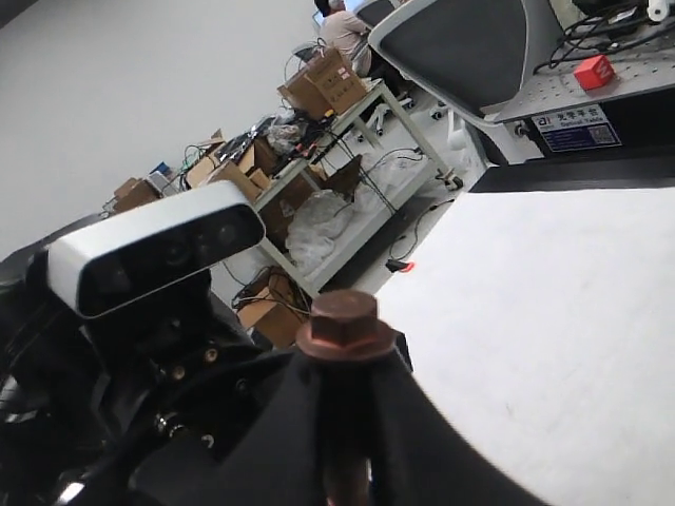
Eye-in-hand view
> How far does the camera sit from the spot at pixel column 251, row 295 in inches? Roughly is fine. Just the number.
87
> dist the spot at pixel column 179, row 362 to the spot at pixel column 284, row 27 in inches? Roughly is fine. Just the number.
145
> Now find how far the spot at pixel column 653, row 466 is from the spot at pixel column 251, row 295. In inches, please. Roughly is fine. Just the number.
78
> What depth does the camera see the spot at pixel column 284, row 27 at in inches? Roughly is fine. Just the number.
141
